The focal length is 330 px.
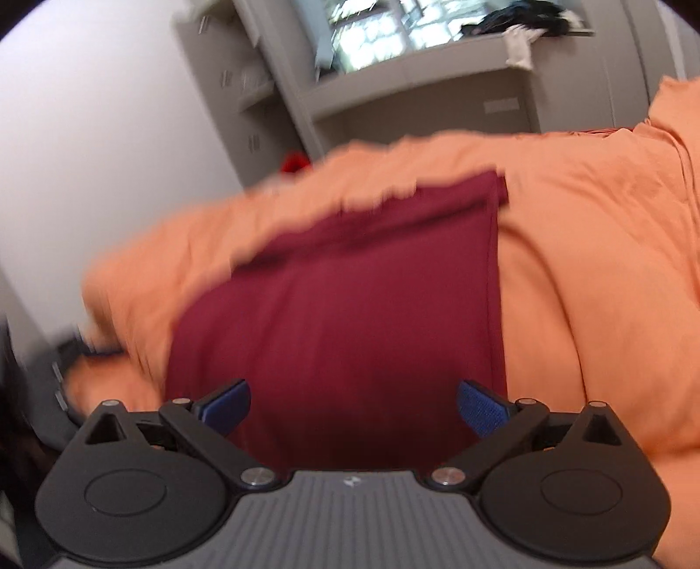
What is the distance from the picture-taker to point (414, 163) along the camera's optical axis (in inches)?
27.10

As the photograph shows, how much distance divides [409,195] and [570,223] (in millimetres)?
282

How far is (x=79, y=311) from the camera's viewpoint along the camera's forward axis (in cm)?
125.3

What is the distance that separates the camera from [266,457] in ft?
0.81

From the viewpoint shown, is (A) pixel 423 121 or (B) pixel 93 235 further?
(A) pixel 423 121

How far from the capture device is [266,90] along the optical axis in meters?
2.05

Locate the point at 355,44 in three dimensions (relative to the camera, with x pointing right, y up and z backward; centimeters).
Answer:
(-2.5, 226.2, -214.1)

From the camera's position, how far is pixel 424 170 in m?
0.64

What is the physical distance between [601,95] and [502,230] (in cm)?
198.2

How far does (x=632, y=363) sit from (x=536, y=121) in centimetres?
212.2

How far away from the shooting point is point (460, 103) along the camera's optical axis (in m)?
2.05

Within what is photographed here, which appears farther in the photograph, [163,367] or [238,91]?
[238,91]

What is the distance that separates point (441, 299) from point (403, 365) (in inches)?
2.29

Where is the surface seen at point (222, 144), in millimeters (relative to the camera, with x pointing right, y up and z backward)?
(-1010, 1228, -2082)

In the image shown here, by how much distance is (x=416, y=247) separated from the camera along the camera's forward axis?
30.7cm

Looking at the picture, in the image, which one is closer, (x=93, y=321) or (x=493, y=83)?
(x=93, y=321)

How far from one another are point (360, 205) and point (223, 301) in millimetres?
318

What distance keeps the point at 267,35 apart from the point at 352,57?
38.39 inches

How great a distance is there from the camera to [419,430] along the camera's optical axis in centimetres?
20.1

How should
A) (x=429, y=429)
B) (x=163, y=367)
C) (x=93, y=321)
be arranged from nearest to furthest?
(x=429, y=429) → (x=163, y=367) → (x=93, y=321)

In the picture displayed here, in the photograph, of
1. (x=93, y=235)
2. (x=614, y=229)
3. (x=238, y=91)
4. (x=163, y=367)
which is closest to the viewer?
(x=614, y=229)

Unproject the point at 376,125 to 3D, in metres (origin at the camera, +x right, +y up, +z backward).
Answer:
(0.150, 1.489, -2.372)

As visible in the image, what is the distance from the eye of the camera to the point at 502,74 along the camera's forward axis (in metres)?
1.78
